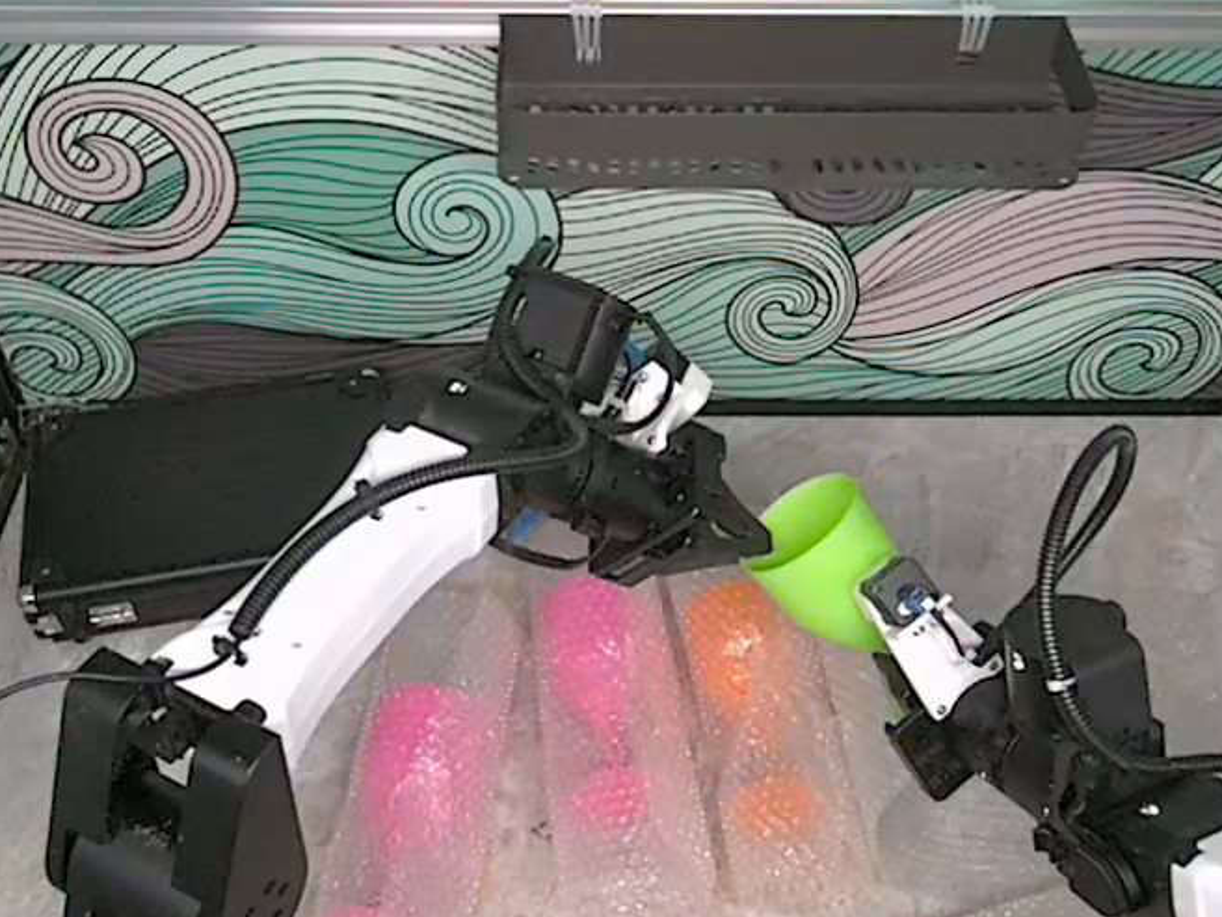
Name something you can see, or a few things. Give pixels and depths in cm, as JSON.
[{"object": "pink wine glass", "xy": [428, 744], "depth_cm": 91.5}]
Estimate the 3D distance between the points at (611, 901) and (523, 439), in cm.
40.7
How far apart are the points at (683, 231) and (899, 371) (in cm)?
26.3
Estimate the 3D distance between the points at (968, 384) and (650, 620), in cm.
44.4
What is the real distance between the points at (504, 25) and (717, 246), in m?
0.278
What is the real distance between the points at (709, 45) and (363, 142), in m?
0.290
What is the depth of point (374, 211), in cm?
112.5
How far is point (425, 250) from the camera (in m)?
1.160
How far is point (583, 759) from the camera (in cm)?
92.8
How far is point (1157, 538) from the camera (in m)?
1.143
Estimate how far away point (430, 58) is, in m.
1.021
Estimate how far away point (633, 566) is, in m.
0.800
